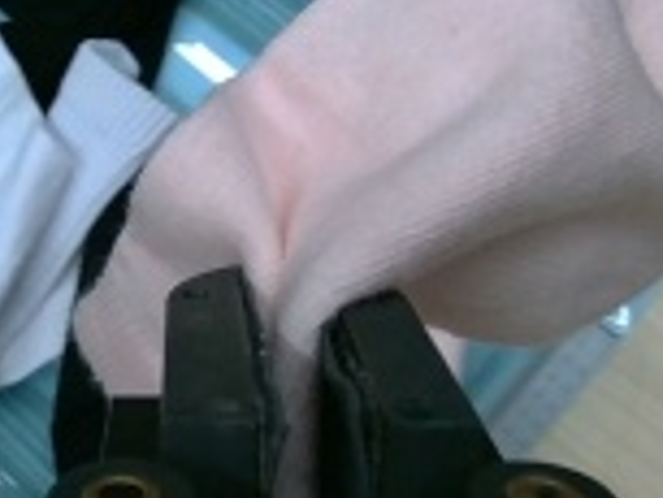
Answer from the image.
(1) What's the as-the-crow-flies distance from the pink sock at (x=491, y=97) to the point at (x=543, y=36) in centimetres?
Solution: ~0.8cm
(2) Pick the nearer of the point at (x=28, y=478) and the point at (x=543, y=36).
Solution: the point at (x=543, y=36)
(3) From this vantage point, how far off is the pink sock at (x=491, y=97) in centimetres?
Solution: ~10.0cm
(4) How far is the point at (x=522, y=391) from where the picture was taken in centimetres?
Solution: ~23.8cm
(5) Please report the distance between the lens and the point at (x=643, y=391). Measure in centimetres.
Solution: ~32.4cm
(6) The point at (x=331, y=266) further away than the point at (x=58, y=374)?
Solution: no
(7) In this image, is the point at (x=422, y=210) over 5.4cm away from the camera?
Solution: yes
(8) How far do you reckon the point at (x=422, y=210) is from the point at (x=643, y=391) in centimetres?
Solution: ~24.9cm
